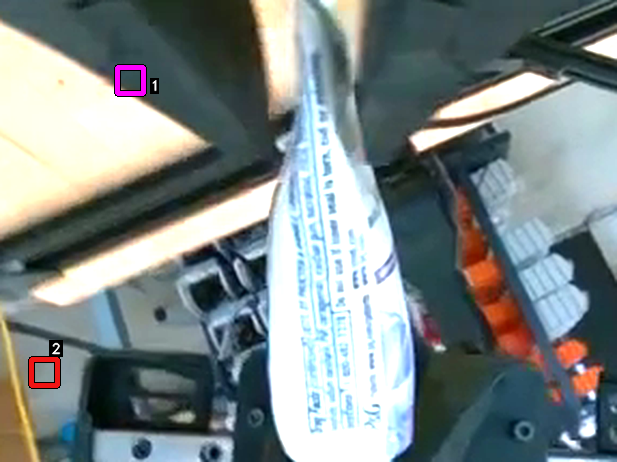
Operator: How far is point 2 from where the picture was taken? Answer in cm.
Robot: 361
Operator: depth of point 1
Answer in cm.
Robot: 8
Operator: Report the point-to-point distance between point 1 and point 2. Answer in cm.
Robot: 383
